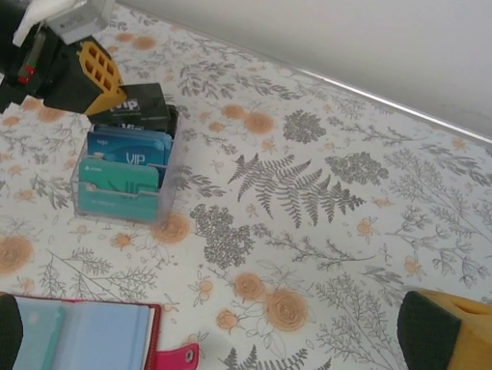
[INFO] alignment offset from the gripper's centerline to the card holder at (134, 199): Left by 79 millimetres, down by 135 millimetres.
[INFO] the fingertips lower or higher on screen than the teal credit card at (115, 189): Lower.
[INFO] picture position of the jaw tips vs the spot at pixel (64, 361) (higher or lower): Higher.
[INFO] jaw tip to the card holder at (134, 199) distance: 324 millimetres.
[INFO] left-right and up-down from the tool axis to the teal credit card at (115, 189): Left by 100 millimetres, down by 127 millimetres.
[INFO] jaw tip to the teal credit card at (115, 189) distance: 334 millimetres.
